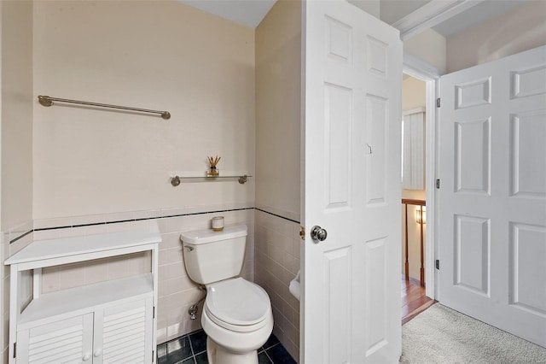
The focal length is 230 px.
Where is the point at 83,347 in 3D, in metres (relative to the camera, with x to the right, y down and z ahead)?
(-0.93, 0.81, 1.12)

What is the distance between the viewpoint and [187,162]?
1695 mm

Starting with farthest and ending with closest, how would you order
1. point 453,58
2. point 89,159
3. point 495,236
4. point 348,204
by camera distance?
point 453,58 → point 495,236 → point 89,159 → point 348,204

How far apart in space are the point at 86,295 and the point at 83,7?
5.47 feet

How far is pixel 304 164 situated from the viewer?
1.00m

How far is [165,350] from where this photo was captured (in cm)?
156

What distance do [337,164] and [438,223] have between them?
1.62m

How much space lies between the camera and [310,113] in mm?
1002

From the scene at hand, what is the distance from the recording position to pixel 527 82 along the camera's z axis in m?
1.57

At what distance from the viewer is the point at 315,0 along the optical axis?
1002mm

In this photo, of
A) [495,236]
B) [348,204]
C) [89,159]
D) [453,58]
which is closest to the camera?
[348,204]

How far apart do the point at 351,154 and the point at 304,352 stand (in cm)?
93

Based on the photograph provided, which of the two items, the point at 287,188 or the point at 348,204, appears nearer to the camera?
the point at 348,204

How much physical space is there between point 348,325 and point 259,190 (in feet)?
3.64

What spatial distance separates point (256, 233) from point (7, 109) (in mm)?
1595

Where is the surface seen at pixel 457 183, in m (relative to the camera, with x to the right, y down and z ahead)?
(1.57, 0.01, 1.95)

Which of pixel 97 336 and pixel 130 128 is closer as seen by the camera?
pixel 97 336

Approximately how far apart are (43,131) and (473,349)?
2.97 meters

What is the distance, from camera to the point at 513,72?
1.64 metres

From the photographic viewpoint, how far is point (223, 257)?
1644mm

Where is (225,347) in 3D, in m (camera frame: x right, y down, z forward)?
(-0.25, 0.86, 1.19)

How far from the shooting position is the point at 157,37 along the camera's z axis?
1.59 m
